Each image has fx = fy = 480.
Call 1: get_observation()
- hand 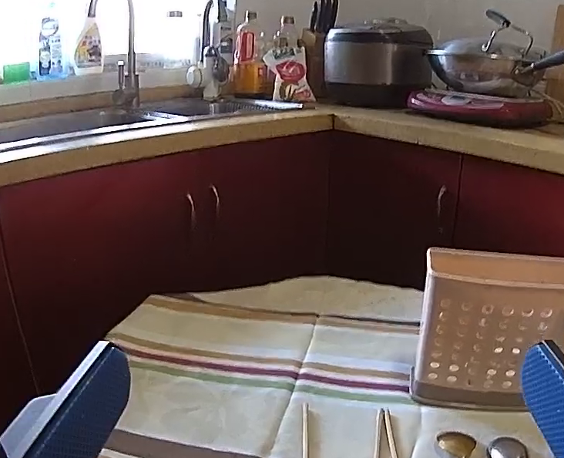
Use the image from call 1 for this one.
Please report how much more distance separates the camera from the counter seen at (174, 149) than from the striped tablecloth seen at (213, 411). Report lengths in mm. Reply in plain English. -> Just about 410 mm.
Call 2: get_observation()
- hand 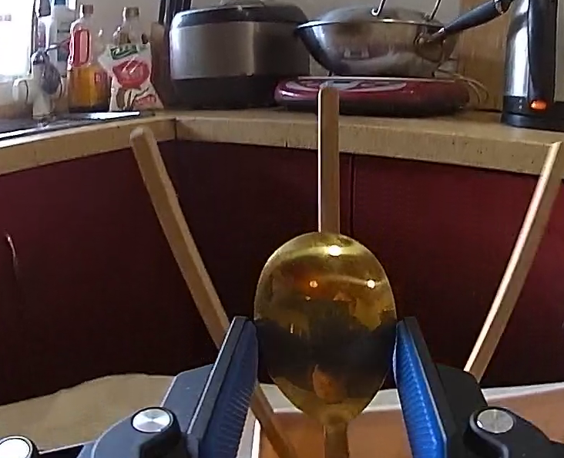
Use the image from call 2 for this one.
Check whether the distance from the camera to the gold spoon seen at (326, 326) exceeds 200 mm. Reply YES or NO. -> NO
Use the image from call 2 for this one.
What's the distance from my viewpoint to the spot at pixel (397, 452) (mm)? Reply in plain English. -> 154 mm.
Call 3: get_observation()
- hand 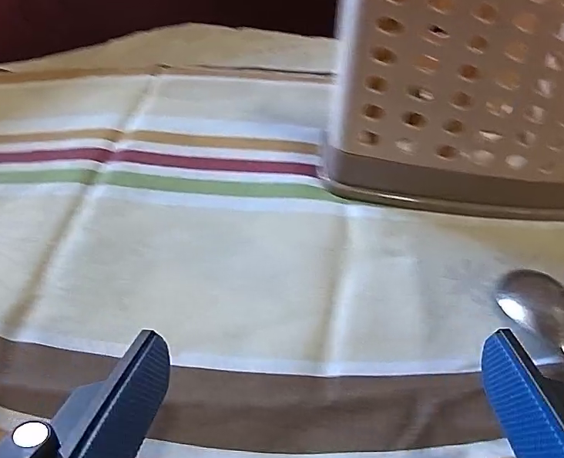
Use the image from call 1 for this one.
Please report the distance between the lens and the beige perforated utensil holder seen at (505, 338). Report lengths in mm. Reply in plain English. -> It's about 388 mm away.
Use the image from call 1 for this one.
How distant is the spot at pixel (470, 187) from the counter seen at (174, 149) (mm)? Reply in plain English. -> Best guess: 576 mm.
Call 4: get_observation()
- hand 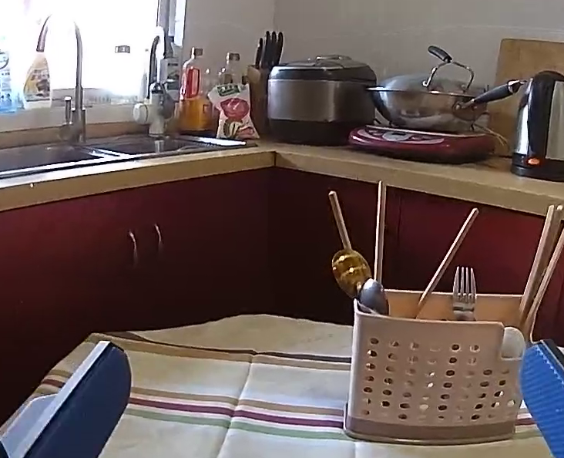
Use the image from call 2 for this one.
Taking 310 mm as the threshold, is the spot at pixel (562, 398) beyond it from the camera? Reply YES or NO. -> NO
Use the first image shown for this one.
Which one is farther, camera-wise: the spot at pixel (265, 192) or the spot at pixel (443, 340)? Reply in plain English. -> My answer is the spot at pixel (265, 192).
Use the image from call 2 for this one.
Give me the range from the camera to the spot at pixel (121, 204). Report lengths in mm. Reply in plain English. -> It's roughly 754 mm from the lens.
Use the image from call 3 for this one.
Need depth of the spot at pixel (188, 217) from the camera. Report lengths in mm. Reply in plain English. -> About 217 mm.
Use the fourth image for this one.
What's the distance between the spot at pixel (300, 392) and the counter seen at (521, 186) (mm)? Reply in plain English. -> About 570 mm.
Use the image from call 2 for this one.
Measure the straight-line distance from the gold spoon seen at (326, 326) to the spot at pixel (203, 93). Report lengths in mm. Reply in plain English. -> About 879 mm.
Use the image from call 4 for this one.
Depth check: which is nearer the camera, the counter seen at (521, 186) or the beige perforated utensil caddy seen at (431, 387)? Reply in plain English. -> The beige perforated utensil caddy, I think.
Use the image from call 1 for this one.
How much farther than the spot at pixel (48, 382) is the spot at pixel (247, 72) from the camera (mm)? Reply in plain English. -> By about 594 mm.
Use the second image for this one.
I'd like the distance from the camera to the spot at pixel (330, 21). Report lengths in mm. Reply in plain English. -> Roughly 790 mm from the viewpoint.
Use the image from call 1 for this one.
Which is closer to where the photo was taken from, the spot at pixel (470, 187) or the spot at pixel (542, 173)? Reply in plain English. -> The closer one is the spot at pixel (542, 173).
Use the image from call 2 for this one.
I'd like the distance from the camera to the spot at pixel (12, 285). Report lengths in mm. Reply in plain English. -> 600 mm.
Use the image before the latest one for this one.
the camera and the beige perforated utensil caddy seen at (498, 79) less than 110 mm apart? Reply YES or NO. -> NO
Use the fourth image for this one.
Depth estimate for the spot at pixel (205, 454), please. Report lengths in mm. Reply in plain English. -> About 416 mm.
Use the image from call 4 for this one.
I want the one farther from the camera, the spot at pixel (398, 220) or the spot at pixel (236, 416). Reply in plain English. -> The spot at pixel (398, 220) is further away.
